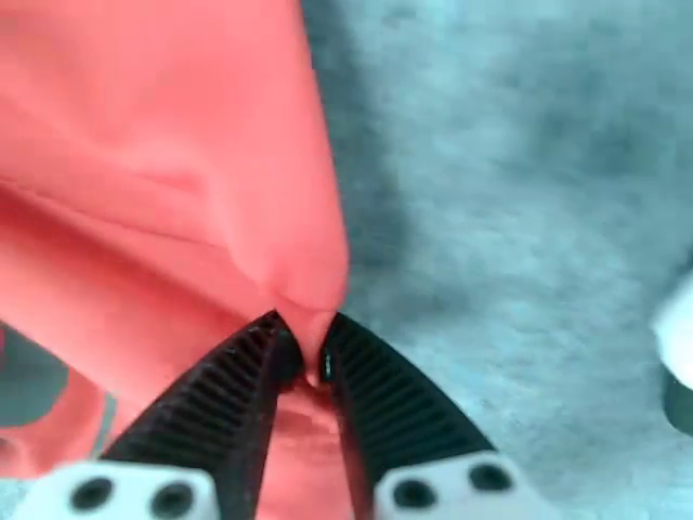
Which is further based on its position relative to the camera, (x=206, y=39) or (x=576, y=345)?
(x=576, y=345)

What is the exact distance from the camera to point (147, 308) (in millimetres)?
142

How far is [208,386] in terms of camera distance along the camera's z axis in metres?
0.098

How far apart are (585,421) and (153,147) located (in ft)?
0.630

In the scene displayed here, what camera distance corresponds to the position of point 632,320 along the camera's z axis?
16.1cm

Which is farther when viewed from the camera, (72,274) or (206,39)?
(72,274)

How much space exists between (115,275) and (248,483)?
0.078m

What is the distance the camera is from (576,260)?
14.6cm

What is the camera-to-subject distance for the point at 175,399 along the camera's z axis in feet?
0.310

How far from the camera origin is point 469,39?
109mm

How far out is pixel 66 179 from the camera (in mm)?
124

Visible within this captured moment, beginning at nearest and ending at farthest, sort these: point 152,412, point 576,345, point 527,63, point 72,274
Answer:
1. point 152,412
2. point 527,63
3. point 72,274
4. point 576,345

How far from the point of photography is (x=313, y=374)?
13.0 centimetres

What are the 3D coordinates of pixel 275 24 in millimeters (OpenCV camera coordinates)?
(-13, -46, 99)

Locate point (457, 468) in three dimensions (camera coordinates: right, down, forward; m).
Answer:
(0.018, 0.033, 0.077)

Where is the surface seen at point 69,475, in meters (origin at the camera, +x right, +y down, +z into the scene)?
(-0.041, 0.033, 0.074)

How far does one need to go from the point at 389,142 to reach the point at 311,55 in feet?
0.093

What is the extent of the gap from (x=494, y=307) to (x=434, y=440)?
0.271 feet

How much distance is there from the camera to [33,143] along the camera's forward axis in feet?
0.391

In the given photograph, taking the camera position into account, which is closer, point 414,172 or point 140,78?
point 140,78

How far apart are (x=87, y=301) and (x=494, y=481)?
4.59 inches

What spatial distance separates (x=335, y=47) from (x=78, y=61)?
56 mm

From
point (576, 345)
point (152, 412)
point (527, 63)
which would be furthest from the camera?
point (576, 345)
